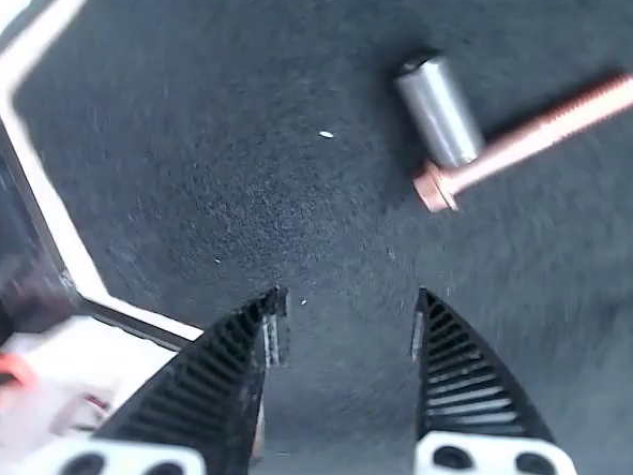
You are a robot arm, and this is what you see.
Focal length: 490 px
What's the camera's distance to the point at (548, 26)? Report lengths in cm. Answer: Approx. 15.8 cm.
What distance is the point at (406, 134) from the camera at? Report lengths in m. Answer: Approx. 0.183 m.
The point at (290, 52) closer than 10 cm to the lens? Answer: No.
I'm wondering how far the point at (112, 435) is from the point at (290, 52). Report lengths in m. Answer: Approx. 0.132 m.
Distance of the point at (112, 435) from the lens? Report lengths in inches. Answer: Approx. 3.3 in.
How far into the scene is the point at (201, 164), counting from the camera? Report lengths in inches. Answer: Approx. 7.6 in.
